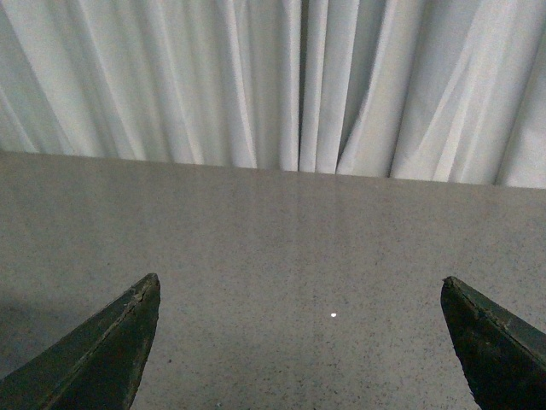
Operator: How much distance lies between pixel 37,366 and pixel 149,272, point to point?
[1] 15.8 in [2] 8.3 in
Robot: [1] 15.8 in
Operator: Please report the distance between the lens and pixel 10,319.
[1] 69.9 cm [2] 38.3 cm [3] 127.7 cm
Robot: [2] 38.3 cm
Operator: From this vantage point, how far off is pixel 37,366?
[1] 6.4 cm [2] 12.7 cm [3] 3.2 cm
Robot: [1] 6.4 cm
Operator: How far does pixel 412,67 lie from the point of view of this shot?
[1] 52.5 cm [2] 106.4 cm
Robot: [1] 52.5 cm
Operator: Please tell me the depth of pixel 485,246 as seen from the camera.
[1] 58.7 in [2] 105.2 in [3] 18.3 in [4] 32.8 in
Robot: [3] 18.3 in
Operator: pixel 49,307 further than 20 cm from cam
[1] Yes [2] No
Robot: [1] Yes
